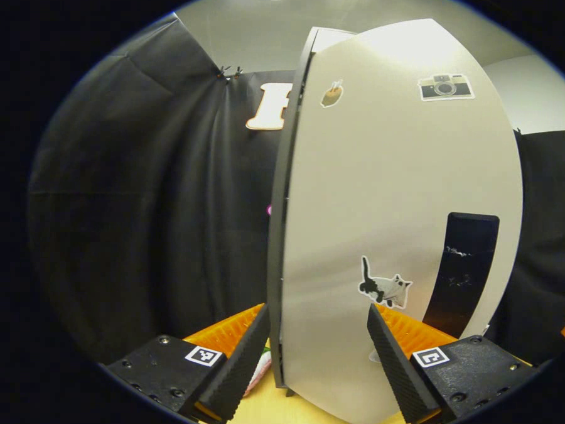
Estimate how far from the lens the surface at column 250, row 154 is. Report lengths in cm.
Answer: 76.6
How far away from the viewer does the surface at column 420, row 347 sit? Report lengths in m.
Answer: 0.062
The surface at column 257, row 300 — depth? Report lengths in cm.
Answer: 77.3
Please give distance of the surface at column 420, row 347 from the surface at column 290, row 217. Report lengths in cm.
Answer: 19.7
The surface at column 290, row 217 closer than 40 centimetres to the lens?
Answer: yes
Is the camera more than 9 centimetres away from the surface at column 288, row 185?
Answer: yes
